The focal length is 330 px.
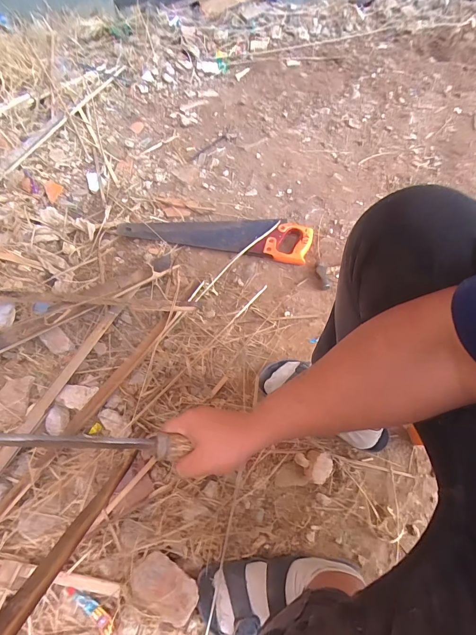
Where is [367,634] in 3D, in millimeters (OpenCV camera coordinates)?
(97, 237, 245)

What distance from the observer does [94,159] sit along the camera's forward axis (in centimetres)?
112.2

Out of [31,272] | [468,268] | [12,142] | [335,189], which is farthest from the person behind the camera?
[12,142]

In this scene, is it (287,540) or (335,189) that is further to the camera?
(335,189)

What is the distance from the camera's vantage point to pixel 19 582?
524mm

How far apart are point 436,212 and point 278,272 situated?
0.506 metres

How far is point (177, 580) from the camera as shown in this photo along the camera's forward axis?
0.508 metres

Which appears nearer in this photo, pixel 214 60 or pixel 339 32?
pixel 214 60

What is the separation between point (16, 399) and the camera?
66.5cm

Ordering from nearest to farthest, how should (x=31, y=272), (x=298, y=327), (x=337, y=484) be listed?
(x=337, y=484)
(x=298, y=327)
(x=31, y=272)

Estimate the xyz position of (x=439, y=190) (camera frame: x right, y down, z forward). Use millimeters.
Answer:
(231, -145, 376)

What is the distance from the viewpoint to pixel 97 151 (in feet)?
3.734

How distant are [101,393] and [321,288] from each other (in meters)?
0.560

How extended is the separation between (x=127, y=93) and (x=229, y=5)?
0.830 metres

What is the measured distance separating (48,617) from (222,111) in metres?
1.514

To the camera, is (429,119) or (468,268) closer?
(468,268)

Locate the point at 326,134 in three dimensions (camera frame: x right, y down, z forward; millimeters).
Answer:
(316, -652, 1170)

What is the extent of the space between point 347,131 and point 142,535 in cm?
131.1

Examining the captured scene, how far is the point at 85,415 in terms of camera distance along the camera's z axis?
25.22 inches

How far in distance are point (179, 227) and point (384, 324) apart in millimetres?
712

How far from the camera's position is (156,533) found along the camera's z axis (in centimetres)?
55.1

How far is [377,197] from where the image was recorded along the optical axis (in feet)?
3.178

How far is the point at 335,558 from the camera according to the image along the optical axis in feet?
1.879
